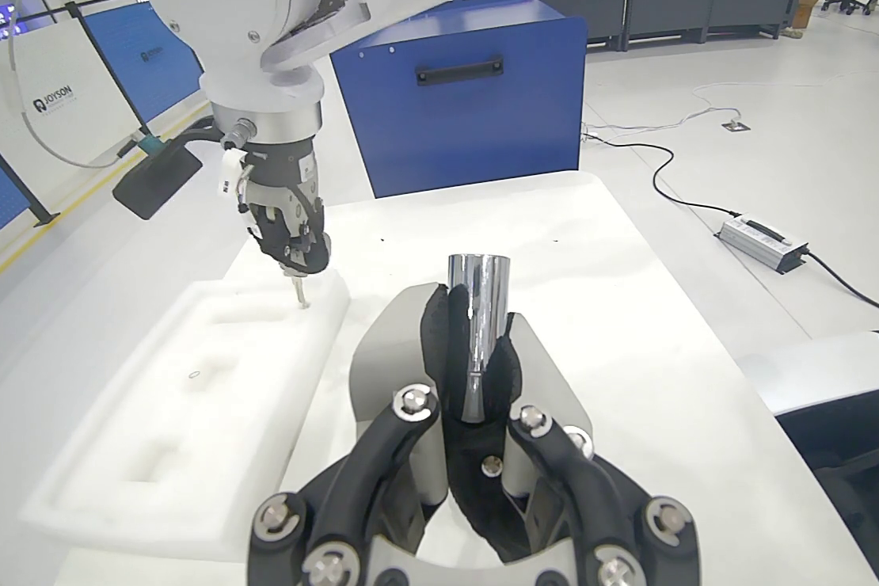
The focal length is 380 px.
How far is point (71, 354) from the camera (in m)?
1.409
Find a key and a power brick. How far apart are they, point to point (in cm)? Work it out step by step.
Key: pixel (299, 294), depth ≈ 40.9 cm
Power brick: pixel (762, 243), depth ≈ 129.3 cm
Difference across the image ≈ 122.7 cm
Depth difference = 129.3 - 40.9 = 88.4 cm
Straight-line distance = √(difference across the image² + depth difference²) = √(122.7² + 88.4²) = 151.2 cm
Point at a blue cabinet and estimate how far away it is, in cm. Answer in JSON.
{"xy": [465, 94], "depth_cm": 62.3}
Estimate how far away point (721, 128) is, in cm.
215.9
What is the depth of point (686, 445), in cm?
29.3
